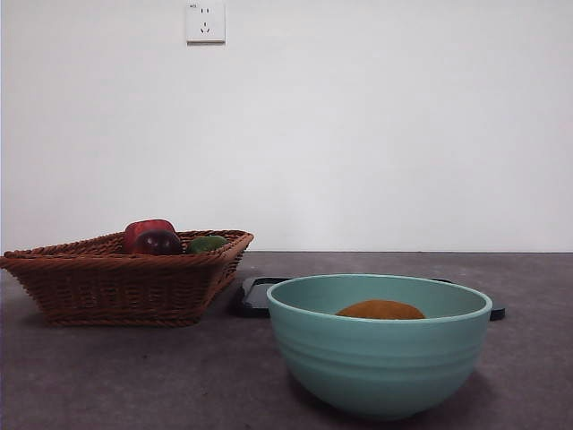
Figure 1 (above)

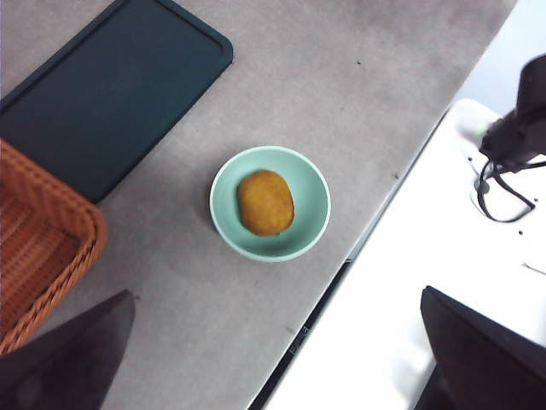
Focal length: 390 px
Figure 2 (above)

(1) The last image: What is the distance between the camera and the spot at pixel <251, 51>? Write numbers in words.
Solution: twenty inches
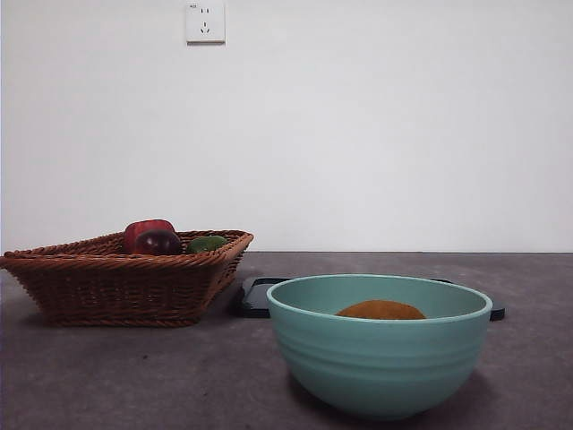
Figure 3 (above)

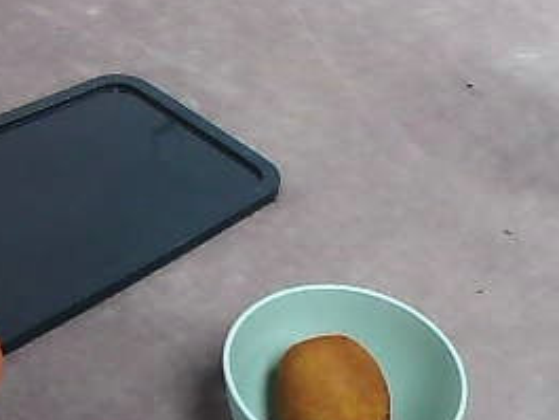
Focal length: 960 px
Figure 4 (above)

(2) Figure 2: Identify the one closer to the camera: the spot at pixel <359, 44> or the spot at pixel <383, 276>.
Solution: the spot at pixel <383, 276>
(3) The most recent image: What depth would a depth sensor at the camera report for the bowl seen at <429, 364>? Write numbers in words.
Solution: nineteen inches
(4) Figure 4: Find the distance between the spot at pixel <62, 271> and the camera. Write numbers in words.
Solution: twenty-two inches
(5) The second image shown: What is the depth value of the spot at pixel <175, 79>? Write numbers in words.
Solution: nineteen inches
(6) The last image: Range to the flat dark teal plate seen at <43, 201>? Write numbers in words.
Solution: twenty-four inches
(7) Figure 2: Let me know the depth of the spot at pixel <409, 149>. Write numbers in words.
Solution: nineteen inches
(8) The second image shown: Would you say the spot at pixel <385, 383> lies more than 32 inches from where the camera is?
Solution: no
